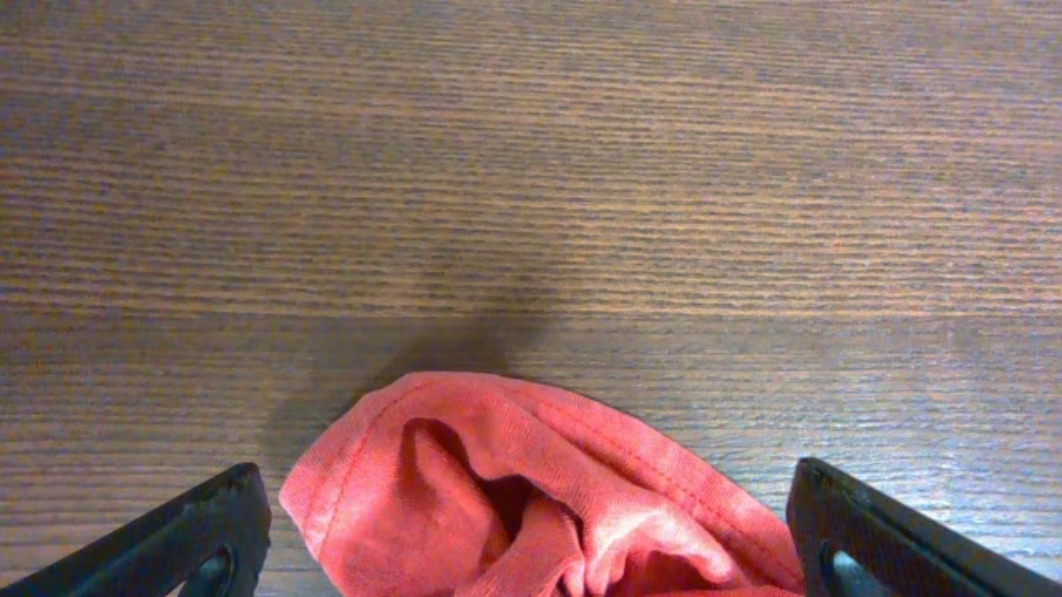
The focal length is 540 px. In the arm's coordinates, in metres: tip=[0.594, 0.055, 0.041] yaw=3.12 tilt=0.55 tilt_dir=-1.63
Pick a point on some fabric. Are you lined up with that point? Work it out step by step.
Fabric: at (485, 486)
Where the gripper would land: (525, 456)
Offset right in the picture ≈ -0.010 m
Offset up in the picture ≈ -0.008 m
Picture right, in the arm's axes = (cos(yaw), sin(yaw)) = (cos(3.12), sin(3.12)) = (-1.000, 0.022)
Picture up, in the arm's axes = (-sin(yaw), cos(yaw)) = (-0.022, -1.000)
Move = offset right · picture right + offset up · picture up = -0.010 · (-1.000, 0.022) + (-0.008) · (-0.022, -1.000) = (0.010, 0.008) m
Target = tip + move = (0.594, 0.055) + (0.010, 0.008) = (0.604, 0.063) m
Distance to move = √(0.010² + 0.008²) = 0.013 m
Lined up (within 0.02 m)? 0.013 < 0.02, so yes
